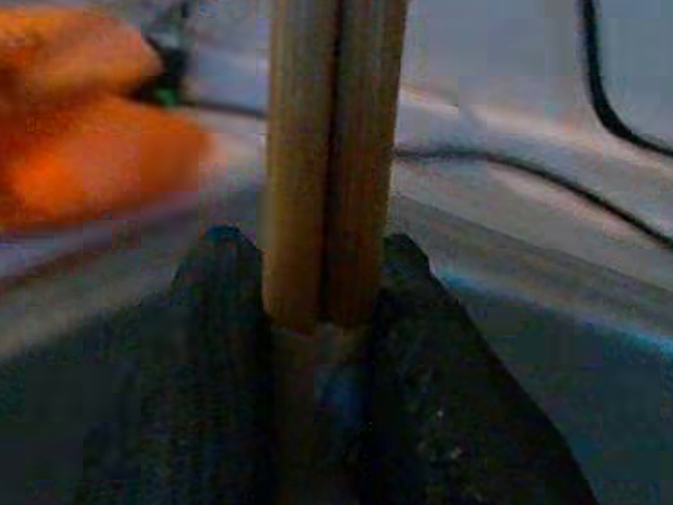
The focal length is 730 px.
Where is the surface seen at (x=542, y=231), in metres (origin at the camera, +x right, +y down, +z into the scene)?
(0.092, -0.010, 0.337)

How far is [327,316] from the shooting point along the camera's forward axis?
79mm

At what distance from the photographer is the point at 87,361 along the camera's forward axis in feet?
0.806

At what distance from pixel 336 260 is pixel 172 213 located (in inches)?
9.92

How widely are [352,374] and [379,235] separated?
15 mm

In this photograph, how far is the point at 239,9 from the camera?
0.423 metres

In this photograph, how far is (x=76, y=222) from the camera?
0.960 feet

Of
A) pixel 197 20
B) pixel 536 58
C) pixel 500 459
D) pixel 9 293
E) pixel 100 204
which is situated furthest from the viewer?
pixel 197 20

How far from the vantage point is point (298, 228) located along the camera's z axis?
0.074 meters

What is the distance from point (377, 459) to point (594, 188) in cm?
30.2

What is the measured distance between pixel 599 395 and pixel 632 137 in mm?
99

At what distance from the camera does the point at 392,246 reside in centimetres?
8.8

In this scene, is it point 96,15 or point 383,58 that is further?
point 96,15

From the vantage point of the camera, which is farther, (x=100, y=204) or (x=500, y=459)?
(x=100, y=204)

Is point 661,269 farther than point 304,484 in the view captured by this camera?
Yes

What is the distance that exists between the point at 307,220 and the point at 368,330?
0.049 feet

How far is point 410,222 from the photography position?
0.331 meters

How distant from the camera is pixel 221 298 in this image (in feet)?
0.254

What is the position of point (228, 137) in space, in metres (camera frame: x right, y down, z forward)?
(-0.061, -0.065, 0.400)

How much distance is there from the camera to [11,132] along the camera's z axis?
0.275 m

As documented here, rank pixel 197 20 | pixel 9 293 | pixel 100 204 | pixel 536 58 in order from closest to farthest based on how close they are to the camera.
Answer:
pixel 9 293 < pixel 100 204 < pixel 536 58 < pixel 197 20

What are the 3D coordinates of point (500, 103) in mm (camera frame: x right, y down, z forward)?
(82, -76, 369)

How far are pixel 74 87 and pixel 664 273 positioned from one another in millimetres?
251
